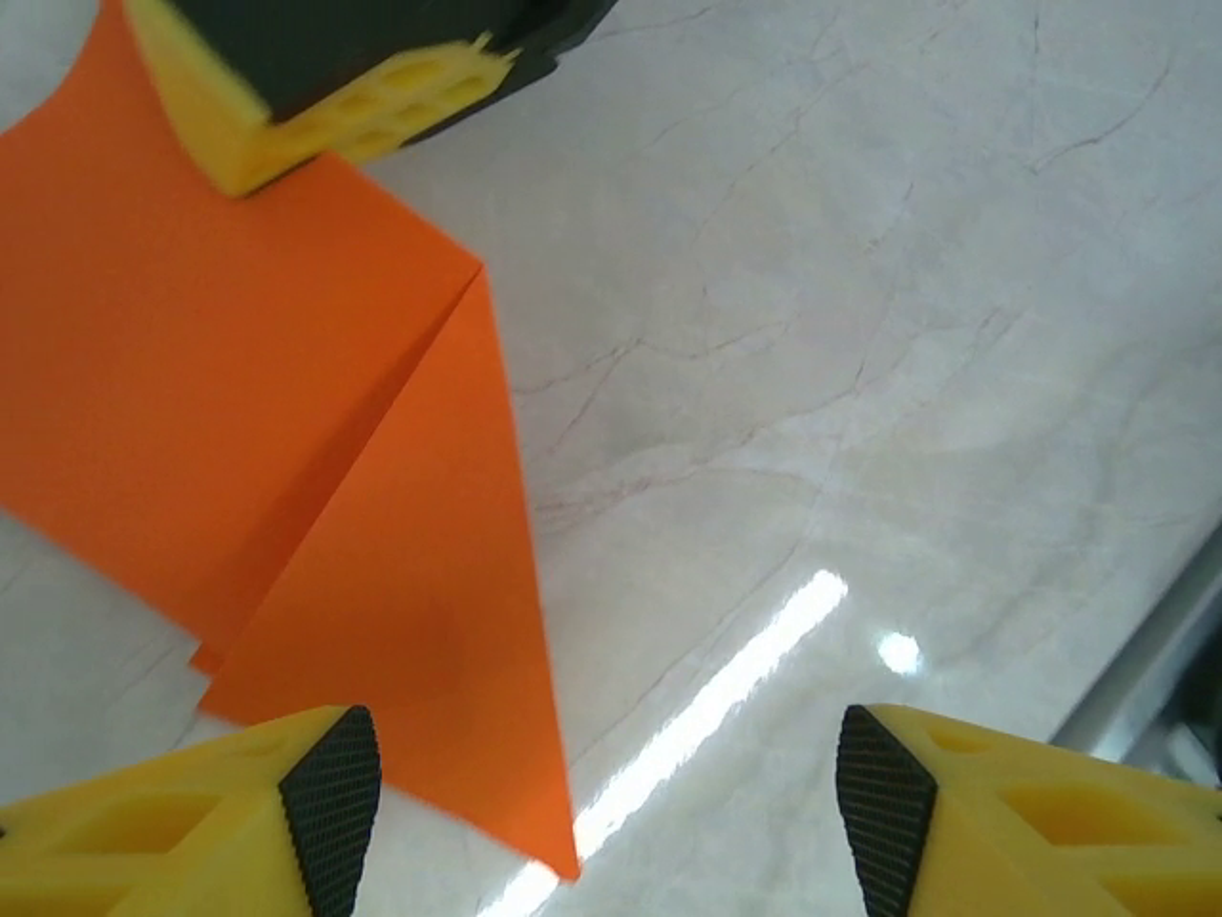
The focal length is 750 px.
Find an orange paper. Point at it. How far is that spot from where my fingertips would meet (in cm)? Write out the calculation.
Where the fingertips would meet: at (606, 744), depth ~ 9.3 cm
Orange paper: at (256, 421), depth ~ 15.6 cm
Ahead = object depth - fingertip depth = 15.6 - 9.3 = 6.3 cm
Right of the fingertips ~ -7.3 cm
Down from the fingertips ~ -4.4 cm
Total distance = sqrt(ahead**2 + right**2 + down**2) = sqrt(6.3**2 + (-7.3)**2 + (-4.4)**2) = 10.6 cm
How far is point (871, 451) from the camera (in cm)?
20.8
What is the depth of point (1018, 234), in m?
0.229
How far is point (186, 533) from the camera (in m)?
0.155
